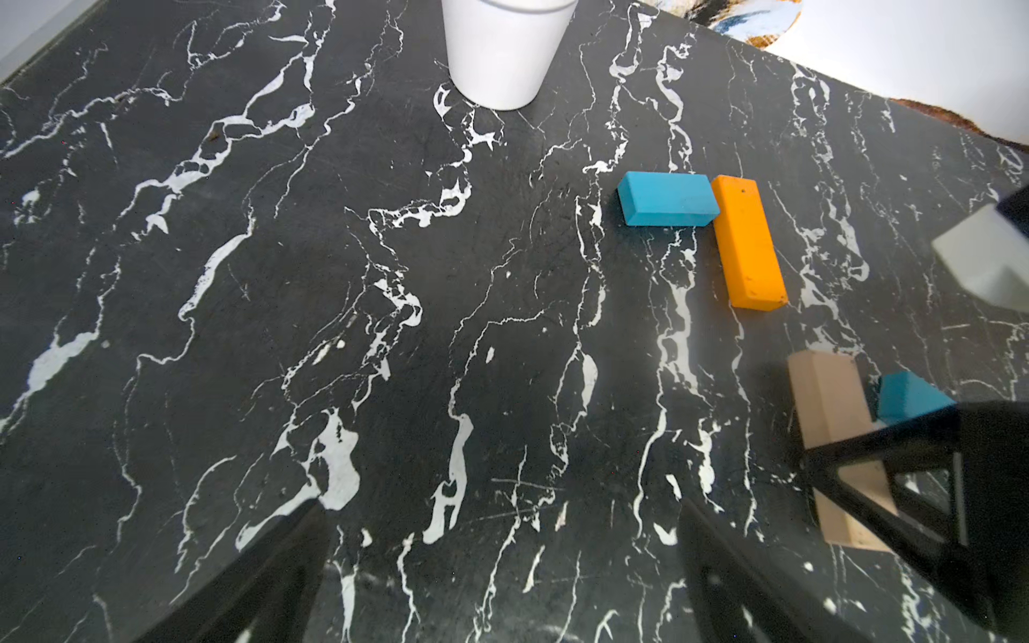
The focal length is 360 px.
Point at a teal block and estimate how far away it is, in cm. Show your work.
Location: (666, 199)
Edges: (620, 198), (715, 200)
Span in pixels = sqrt((715 - 620)^2 + (200 - 198)^2) = 95 px
True span: about 6.3 cm
Depth = focal length * true span / span in pixels = 360 * 6.3 / 95 = 23.9 cm
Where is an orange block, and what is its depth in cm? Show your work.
Location: (755, 284)
Edges: (728, 176), (761, 310)
Span in pixels = sqrt((761 - 728)^2 + (310 - 176)^2) = 138 px
True span: about 8.9 cm
Depth = focal length * true span / span in pixels = 360 * 8.9 / 138 = 23.2 cm
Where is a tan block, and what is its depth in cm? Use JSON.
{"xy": [834, 416], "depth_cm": 18.2}
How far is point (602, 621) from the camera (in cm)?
15.5
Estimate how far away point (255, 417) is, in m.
0.159
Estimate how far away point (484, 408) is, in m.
0.177
